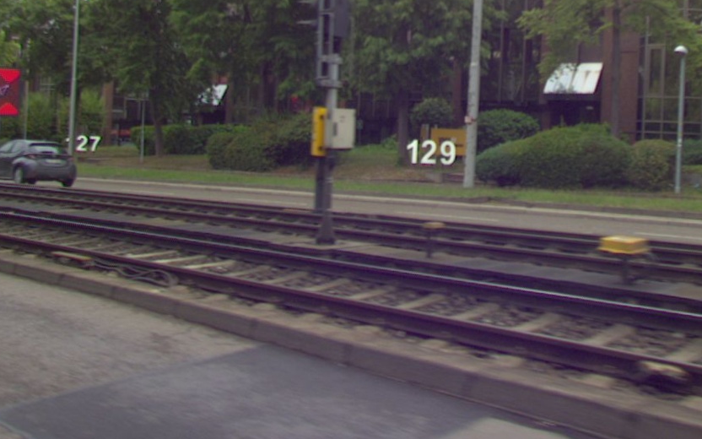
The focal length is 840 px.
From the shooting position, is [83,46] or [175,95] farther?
[83,46]

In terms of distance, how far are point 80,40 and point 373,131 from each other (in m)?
18.5

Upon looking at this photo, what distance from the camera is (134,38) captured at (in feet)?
136

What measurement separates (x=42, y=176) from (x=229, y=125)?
2113 centimetres

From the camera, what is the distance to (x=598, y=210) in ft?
64.0

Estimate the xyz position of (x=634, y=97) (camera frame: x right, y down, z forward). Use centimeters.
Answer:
(1132, -468, 3251)

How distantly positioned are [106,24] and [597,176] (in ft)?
93.7

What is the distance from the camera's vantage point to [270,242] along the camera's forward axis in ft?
36.8

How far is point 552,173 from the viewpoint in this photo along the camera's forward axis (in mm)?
25638

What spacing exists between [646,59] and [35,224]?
77.1ft

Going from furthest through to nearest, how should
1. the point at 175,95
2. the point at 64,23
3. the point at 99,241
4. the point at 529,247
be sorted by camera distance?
the point at 64,23 → the point at 175,95 → the point at 99,241 → the point at 529,247

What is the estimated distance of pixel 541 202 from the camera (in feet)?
69.2

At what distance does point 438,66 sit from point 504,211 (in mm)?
11518

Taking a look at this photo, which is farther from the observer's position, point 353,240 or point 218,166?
point 218,166

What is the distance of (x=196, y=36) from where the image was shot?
3669 centimetres

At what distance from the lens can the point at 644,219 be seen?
59.9ft

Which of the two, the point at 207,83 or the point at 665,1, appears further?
the point at 207,83

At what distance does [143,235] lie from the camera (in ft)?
39.4

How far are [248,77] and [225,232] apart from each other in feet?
101

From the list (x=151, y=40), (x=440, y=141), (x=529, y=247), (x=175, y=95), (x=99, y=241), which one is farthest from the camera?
(x=175, y=95)

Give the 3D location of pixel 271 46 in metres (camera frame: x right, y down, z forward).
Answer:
(-3.46, -7.36, 36.74)

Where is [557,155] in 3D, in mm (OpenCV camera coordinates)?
(6299, -1873, 25216)

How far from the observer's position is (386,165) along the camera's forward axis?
113 ft
